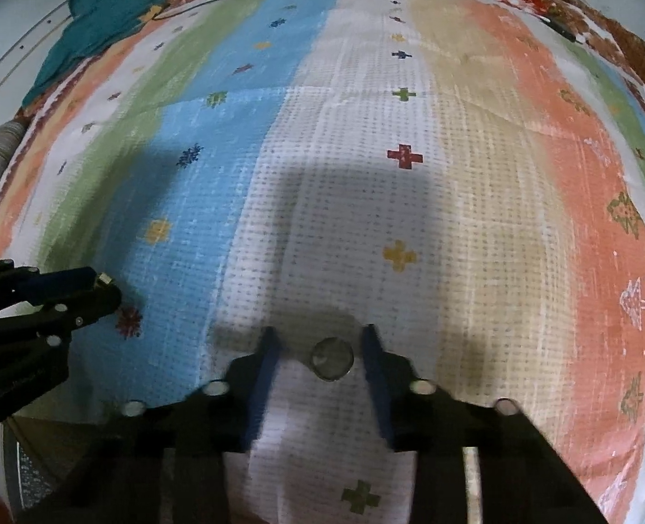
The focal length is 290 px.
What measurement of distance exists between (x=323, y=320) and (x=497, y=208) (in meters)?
0.11

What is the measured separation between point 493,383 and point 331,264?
95 mm

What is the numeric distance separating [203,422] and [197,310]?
0.08m

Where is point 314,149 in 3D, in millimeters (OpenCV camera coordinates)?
(-4, -65, 156)

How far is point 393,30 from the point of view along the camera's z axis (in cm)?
21.6

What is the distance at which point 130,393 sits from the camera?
11.8 cm

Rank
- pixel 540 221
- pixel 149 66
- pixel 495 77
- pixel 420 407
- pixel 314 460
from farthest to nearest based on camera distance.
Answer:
pixel 149 66 > pixel 495 77 > pixel 540 221 > pixel 314 460 > pixel 420 407

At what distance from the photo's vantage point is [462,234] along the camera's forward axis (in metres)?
0.13

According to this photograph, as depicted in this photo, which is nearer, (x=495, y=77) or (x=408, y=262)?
(x=408, y=262)

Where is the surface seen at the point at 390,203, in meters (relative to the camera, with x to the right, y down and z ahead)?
(0.034, -0.030, 0.139)

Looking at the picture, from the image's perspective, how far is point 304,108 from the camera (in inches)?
6.77

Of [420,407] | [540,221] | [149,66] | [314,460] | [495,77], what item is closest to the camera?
[420,407]

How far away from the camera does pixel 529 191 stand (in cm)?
13.3

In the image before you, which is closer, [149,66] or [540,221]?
[540,221]

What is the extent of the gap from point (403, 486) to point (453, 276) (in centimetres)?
9.9

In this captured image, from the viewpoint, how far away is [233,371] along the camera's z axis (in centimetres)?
8.7

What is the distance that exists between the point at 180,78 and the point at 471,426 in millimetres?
339

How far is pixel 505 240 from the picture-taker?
0.12m

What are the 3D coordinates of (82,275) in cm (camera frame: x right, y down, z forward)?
(-15.0, 0.8, 13.0)

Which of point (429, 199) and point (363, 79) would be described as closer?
point (429, 199)

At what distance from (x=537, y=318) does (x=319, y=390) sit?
0.11m

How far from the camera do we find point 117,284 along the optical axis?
0.467ft

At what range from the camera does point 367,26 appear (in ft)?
0.73
